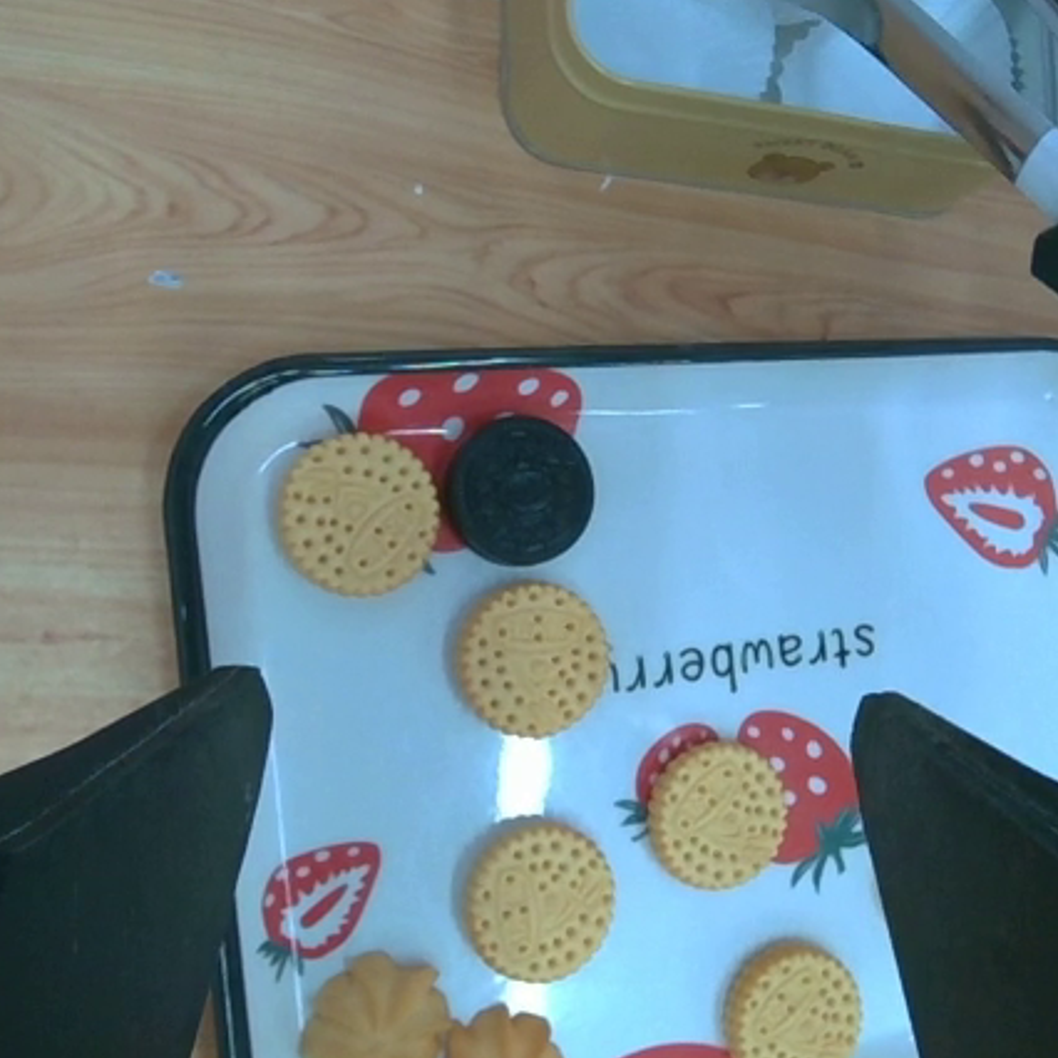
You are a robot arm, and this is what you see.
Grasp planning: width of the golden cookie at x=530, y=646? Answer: about 1.8 inches
